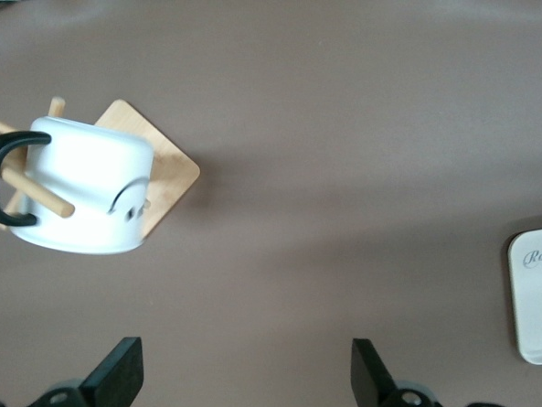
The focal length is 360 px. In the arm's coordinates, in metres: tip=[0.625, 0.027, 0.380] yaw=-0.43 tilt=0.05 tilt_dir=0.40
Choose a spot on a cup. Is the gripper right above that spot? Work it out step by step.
Cup: at (97, 166)
Going straight down, the gripper lands at: (254, 252)
Offset right in the picture: about -0.104 m
Offset up in the picture: about 0.100 m
Picture right, in the arm's axes = (cos(yaw), sin(yaw)) = (cos(-0.43), sin(-0.43)) = (0.909, -0.417)
Picture up, in the arm's axes = (-sin(yaw), cos(yaw)) = (0.417, 0.909)
Move = offset right * picture right + offset up * picture up = -0.104 * (0.909, -0.417) + 0.100 * (0.417, 0.909) = (-0.053, 0.134) m
New position = tip + move = (0.625, 0.027) + (-0.053, 0.134) = (0.572, 0.161) m
Distance to move = sqrt((-0.053)^2 + 0.134^2) = 0.144 m
Lined up (within 0.02 m)? 0.144 >= 0.02, so no
